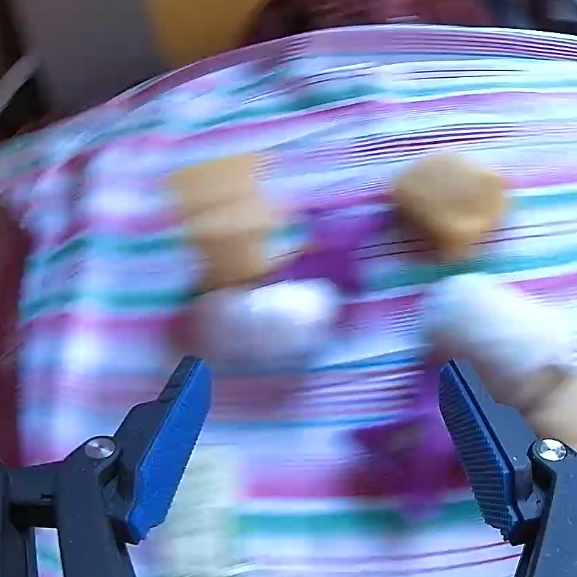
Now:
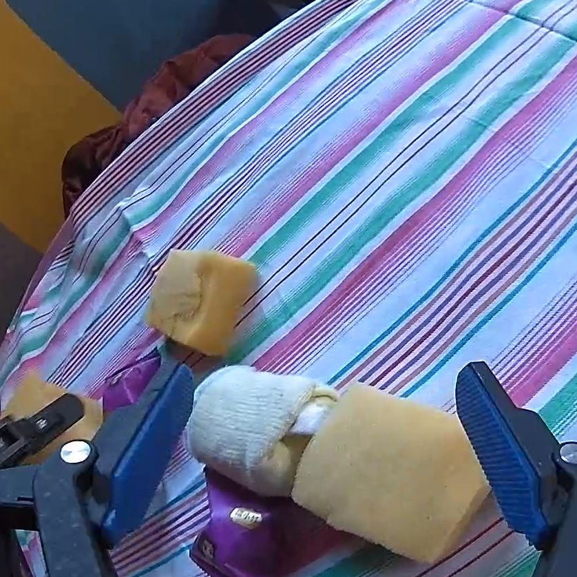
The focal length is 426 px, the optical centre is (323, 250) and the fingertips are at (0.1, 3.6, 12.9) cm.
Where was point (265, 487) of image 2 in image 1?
[511, 399]
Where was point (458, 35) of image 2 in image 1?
out of view
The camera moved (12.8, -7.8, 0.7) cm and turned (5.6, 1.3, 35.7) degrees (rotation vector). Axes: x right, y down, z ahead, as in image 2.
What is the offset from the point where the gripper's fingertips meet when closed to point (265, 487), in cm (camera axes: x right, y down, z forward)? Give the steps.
Match in image 1: (511, 399)
Lens distortion: too large to triangulate
Depth ≈ 15.8 cm
Right of the camera ≈ -2.5 cm
Down from the camera ≈ 10.0 cm
Offset = (right, down, depth) − fingertips = (-2.5, 10.0, 15.8) − (0.1, 3.6, 12.9) = (-2.6, 6.4, 2.9) cm
Is that point where the fingertips would close? no
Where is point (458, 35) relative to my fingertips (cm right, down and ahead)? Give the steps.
Match in image 1: out of view, so can't triangulate
Depth ≈ 27.2 cm
Right of the camera ≈ 9.9 cm
Down from the camera ≈ -15.8 cm
Offset = (right, down, depth) − fingertips = (9.9, -15.8, 27.2) − (0.1, 3.6, 12.9) = (9.8, -19.4, 14.3) cm
Is that point where the fingertips would close? no
